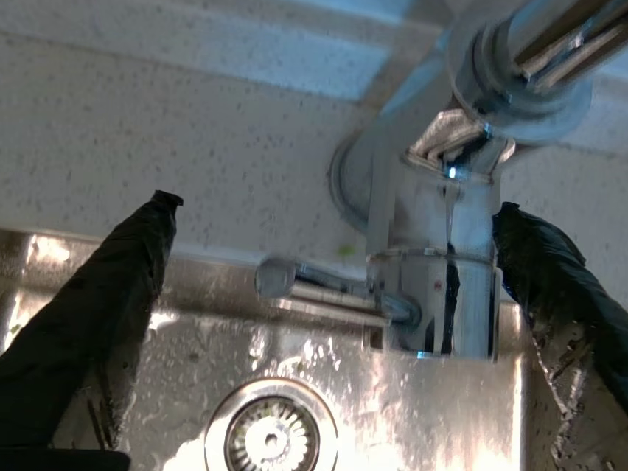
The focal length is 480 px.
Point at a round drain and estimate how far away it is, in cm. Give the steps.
Pixel: (271, 438)
Opposite edges: (206, 437), (337, 440)
Apparent span = √((337 - 206)² + (440 - 437)²) = 131 px
Real span ≈ 10.8 cm
Depth = focal length · real span / apparent span = 480 · 10.8 / 131 = 39.6 cm
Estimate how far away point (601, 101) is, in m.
0.219
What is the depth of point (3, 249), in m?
0.245
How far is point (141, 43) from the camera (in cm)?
20.6
